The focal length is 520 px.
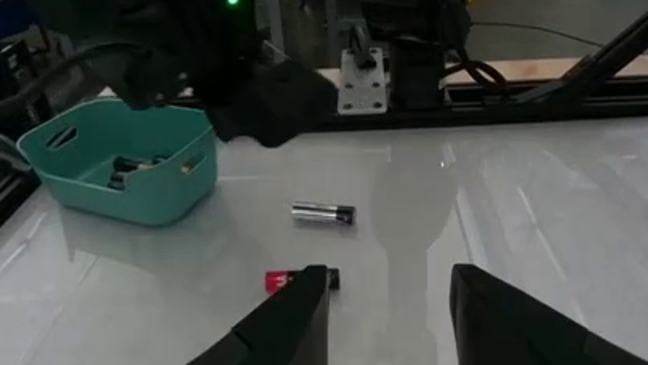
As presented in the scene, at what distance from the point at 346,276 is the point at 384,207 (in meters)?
0.083

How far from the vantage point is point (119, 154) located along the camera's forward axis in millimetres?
507

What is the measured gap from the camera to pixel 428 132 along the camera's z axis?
510 millimetres

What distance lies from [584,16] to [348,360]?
350.5 centimetres

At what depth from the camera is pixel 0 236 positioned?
42.2 cm

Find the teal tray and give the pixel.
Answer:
(128, 164)

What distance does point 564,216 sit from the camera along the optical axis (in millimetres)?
383

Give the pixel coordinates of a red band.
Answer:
(276, 282)

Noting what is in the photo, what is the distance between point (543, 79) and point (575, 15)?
10.346ft

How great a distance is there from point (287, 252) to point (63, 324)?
153mm

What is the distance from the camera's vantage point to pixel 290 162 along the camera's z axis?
48.4 centimetres

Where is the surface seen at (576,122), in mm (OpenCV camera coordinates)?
(249, -59, 504)

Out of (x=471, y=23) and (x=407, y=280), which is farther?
(x=471, y=23)

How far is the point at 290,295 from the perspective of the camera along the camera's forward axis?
3.48 inches

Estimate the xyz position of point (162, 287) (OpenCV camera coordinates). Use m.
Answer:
(-0.111, 0.072, 0.356)

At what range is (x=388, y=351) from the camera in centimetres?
29.3

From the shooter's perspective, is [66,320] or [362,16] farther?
[362,16]

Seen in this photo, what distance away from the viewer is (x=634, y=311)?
0.300 metres

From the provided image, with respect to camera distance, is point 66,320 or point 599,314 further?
point 66,320
